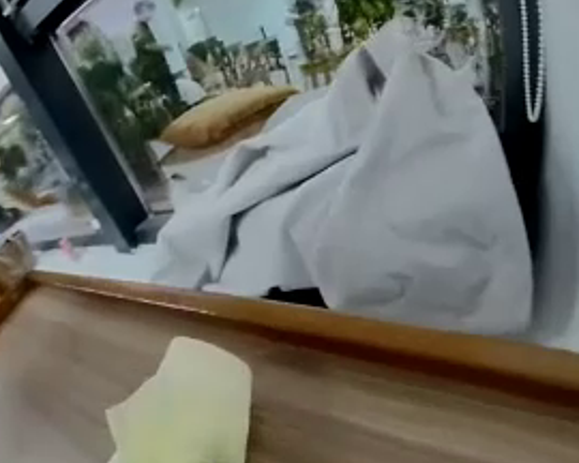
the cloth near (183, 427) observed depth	94 mm
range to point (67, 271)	895 mm
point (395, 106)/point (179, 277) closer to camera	point (395, 106)
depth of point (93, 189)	755 mm
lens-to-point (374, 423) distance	99 mm
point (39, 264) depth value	1014 mm
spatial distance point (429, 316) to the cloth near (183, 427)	252 mm
